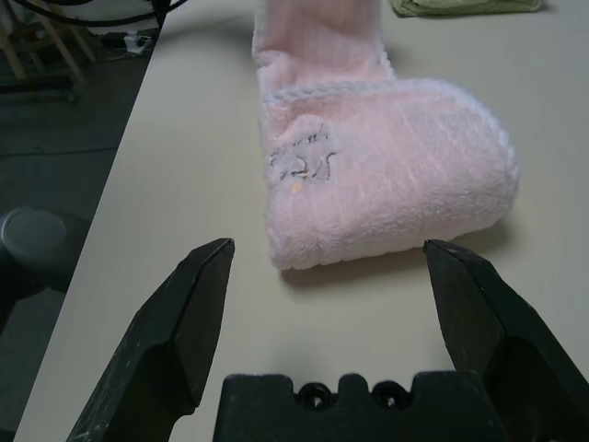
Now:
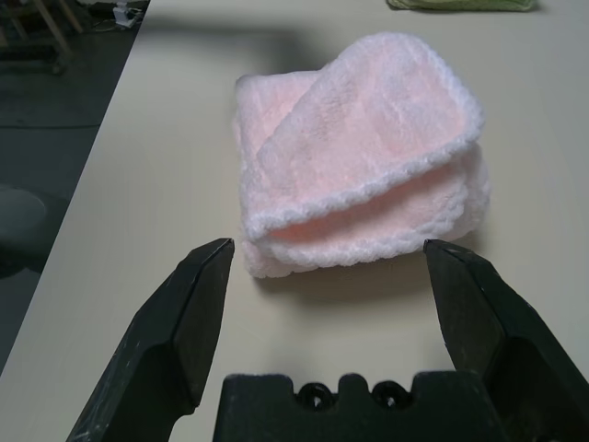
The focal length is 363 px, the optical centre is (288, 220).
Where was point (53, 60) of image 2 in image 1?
[69, 89]
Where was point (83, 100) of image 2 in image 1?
[97, 125]
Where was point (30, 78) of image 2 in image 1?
[48, 107]
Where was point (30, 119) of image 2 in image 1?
[48, 145]
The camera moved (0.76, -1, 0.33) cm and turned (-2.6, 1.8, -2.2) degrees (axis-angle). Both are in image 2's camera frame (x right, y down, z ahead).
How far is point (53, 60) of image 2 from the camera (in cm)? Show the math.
Same point in image 1: (69, 89)
Lens distortion: small
With the camera's turn undone = (69, 89) rotated by (2.6, -1.8, 2.2) degrees = (55, 58)
Shift in x = 55 - 53 = 2 px, too small to triangulate
Depth ≈ 187.1 cm
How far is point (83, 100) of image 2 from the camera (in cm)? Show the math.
Same point in image 1: (97, 125)
Lens distortion: small
With the camera's turn undone = (97, 125) rotated by (2.6, -1.8, 2.2) degrees = (84, 98)
Shift in y = 98 - 100 = -2 px, too small to triangulate
Depth ≈ 176.0 cm
